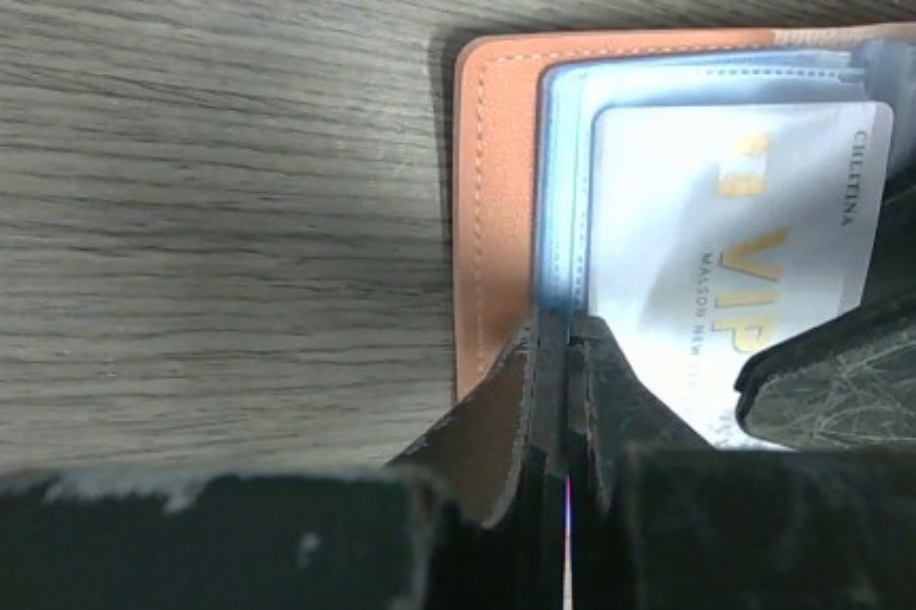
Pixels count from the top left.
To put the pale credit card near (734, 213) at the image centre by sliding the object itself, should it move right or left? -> Left.
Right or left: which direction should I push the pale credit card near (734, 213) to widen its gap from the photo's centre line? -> Right.
